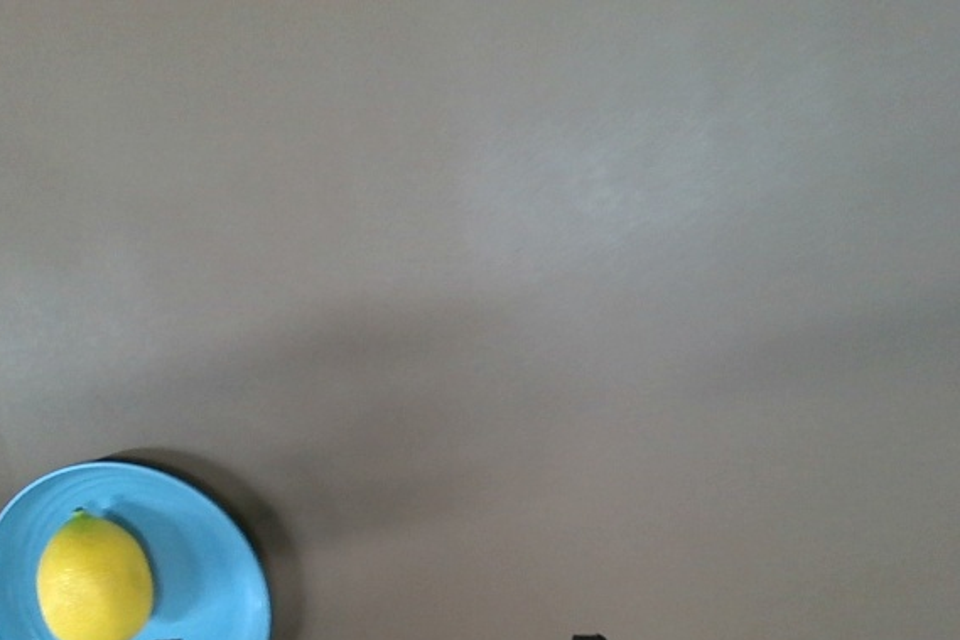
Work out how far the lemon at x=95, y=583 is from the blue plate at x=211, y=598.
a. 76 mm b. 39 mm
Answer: a
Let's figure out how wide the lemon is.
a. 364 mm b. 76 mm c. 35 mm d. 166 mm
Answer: b
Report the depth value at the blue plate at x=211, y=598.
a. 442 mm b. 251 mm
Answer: a
